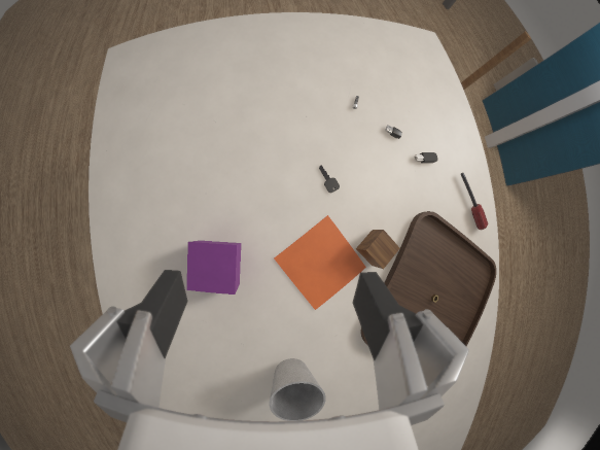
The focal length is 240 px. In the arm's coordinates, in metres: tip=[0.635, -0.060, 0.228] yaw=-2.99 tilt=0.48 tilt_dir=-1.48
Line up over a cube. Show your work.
Cube: pixel (213, 267)
Where the gripper would land: (265, 253)
Offset right in the picture ≈ -0.065 m
Offset up in the picture ≈ -0.013 m
Picture right, in the arm's axes = (cos(yaw), sin(yaw)) = (cos(-2.99), sin(-2.99)) = (-0.989, -0.151)
Picture up, in the arm's axes = (-sin(yaw), cos(yaw)) = (0.151, -0.989)
Move = offset right × picture right + offset up × picture up = -0.065 × (-0.989, -0.151) + (-0.013) × (0.151, -0.989) = (0.062, 0.023) m
Goal = tip + move = (0.635, -0.060) + (0.062, 0.023) = (0.697, -0.037) m
Distance to move = √(0.062² + 0.023²) = 0.066 m
Lined up before moving (within 0.02 m)? 0.066 ≥ 0.02, so no
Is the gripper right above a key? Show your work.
Key: pixel (329, 181)
Where the gripper would land: (265, 253)
Offset right in the picture ≈ 0.098 m
Offset up in the picture ≈ 0.109 m
Picture right, in the arm's axes = (cos(yaw), sin(yaw)) = (cos(-2.99), sin(-2.99)) = (-0.989, -0.151)
Picture up, in the arm's axes = (-sin(yaw), cos(yaw)) = (0.151, -0.989)
Move = offset right × picture right + offset up × picture up = 0.098 × (-0.989, -0.151) + 0.109 × (0.151, -0.989) = (-0.080, -0.123) m
Goal = tip + move = (0.635, -0.060) + (-0.080, -0.123) = (0.555, -0.183) m
Distance to move = √((-0.080)² + (-0.123)²) = 0.147 m
Lined up (within 0.02 m)? 0.147 ≥ 0.02, so no
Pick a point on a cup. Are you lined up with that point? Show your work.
Cup: pixel (295, 395)
Where the gripper would land: (265, 253)
Offset right in the picture ≈ 0.049 m
Offset up in the picture ≈ -0.229 m
Picture right, in the arm's axes = (cos(yaw), sin(yaw)) = (cos(-2.99), sin(-2.99)) = (-0.989, -0.151)
Picture up, in the arm's axes = (-sin(yaw), cos(yaw)) = (0.151, -0.989)
Move = offset right × picture right + offset up × picture up = 0.049 × (-0.989, -0.151) + (-0.229) × (0.151, -0.989) = (-0.083, 0.219) m
Goal = tip + move = (0.635, -0.060) + (-0.083, 0.219) = (0.552, 0.159) m
Distance to move = √((-0.083)² + 0.219²) = 0.234 m
Lined up (within 0.02 m)? 0.234 ≥ 0.02, so no
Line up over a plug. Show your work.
Plug: pixel (393, 132)
Where the gripper would land: (265, 253)
Offset right in the picture ≈ 0.218 m
Offset up in the picture ≈ 0.201 m
Picture right, in the arm's axes = (cos(yaw), sin(yaw)) = (cos(-2.99), sin(-2.99)) = (-0.989, -0.151)
Picture up, in the arm's axes = (-sin(yaw), cos(yaw)) = (0.151, -0.989)
Move = offset right × picture right + offset up × picture up = 0.218 × (-0.989, -0.151) + 0.201 × (0.151, -0.989) = (-0.185, -0.232) m
Goal = tip + move = (0.635, -0.060) + (-0.185, -0.232) = (0.450, -0.292) m
Distance to move = √((-0.185)² + (-0.232)²) = 0.297 m
Lined up before moving (within 0.02 m)? 0.297 ≥ 0.02, so no
